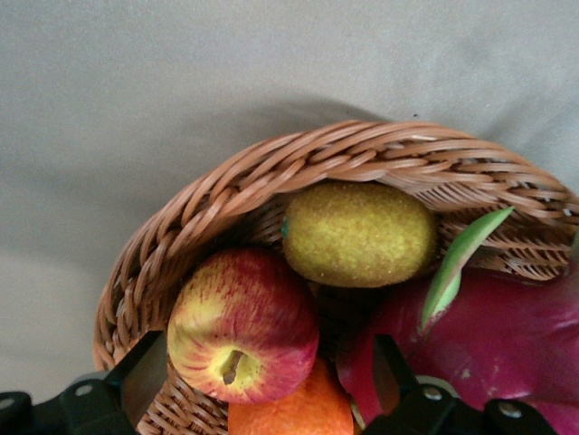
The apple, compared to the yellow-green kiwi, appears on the left side in the image.
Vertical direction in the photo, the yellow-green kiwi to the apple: down.
